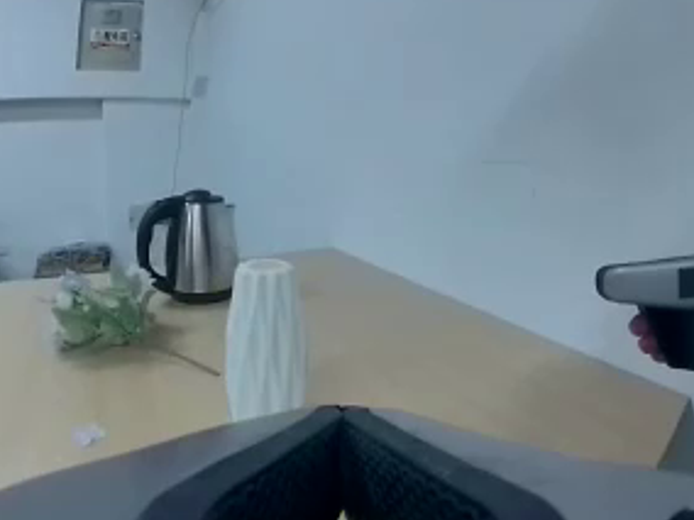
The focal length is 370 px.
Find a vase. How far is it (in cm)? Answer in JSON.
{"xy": [265, 338], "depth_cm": 27.6}
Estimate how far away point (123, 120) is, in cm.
239.1
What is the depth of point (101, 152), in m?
2.39
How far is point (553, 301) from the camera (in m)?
0.58
